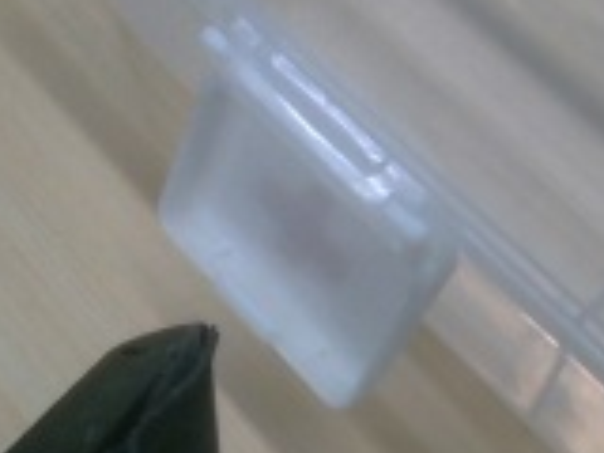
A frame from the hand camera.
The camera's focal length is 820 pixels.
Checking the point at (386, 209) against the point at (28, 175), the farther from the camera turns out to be the point at (28, 175).
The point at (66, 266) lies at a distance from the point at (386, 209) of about 0.14 m.
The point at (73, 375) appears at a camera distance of 0.25 m.
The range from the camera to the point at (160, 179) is 0.27 m.
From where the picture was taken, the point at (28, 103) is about 0.29 m away.
